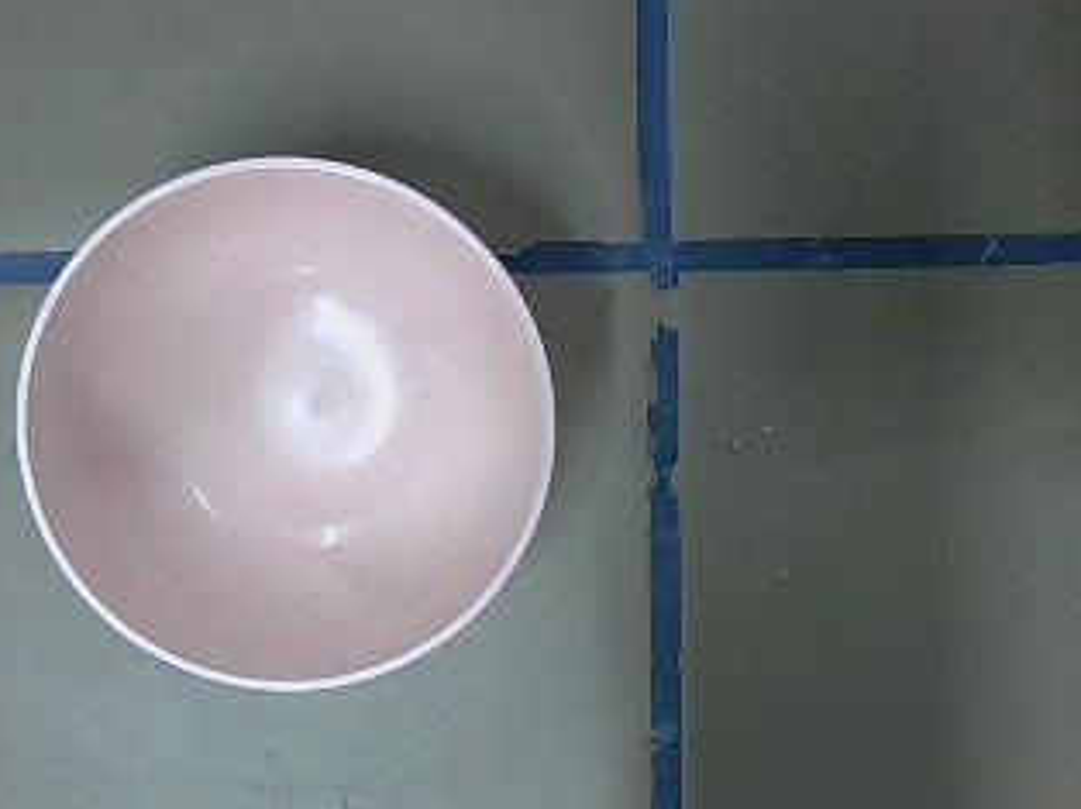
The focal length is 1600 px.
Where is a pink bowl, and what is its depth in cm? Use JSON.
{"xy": [290, 401], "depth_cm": 50.2}
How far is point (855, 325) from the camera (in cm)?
50.8
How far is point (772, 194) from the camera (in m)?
0.50
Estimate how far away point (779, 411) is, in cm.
51.1
